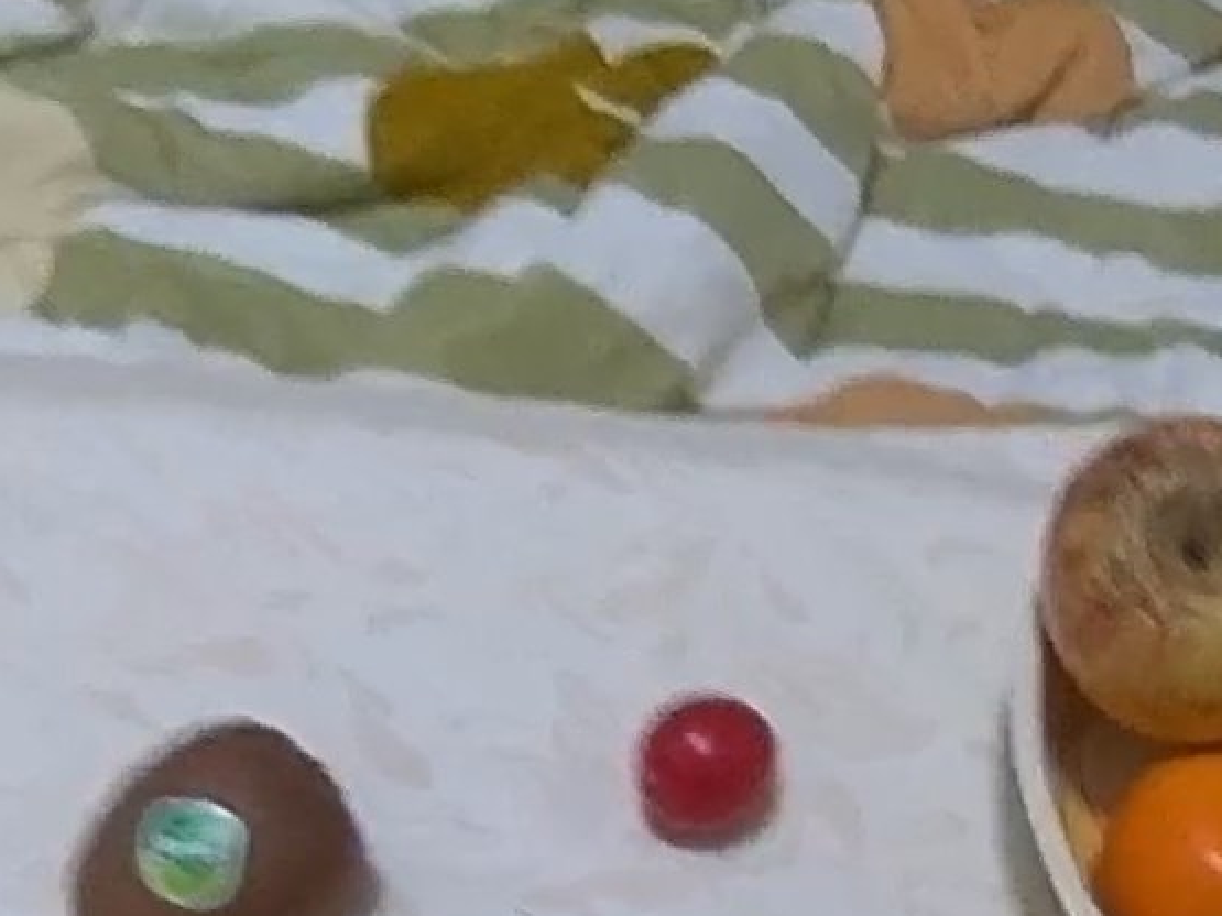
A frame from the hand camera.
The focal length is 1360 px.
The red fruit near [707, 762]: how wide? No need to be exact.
0.03 meters.
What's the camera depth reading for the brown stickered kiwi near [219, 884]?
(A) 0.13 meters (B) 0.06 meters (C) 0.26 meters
C
